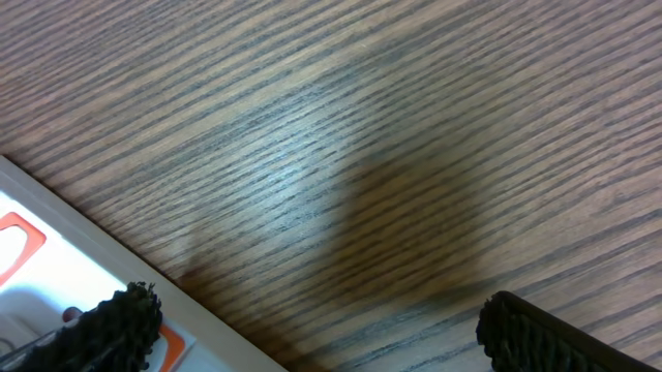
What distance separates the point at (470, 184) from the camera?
10.9 cm, roughly.
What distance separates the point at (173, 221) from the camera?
11.5 cm, roughly.
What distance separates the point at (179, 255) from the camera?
11.5 cm, roughly.
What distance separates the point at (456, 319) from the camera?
11.0 cm, roughly.
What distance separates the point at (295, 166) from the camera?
11.3 cm, roughly.
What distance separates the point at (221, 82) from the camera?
11.4 cm, roughly.
